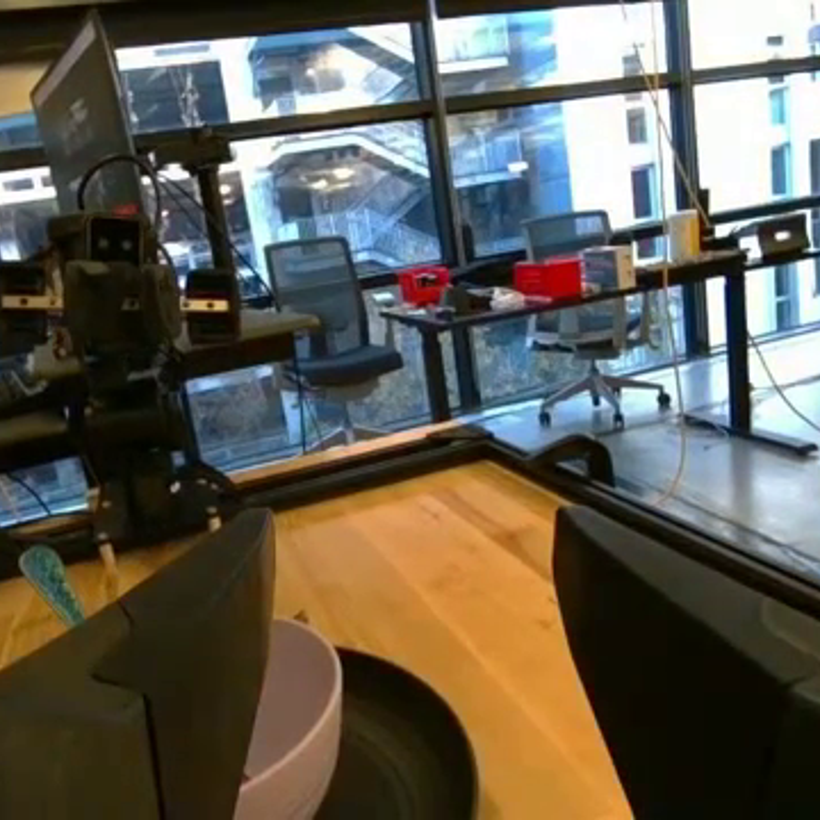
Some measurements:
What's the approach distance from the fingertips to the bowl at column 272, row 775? 11.3 centimeters
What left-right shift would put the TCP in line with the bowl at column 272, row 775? Left by 4.1 centimeters
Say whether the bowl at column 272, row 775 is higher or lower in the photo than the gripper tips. Lower
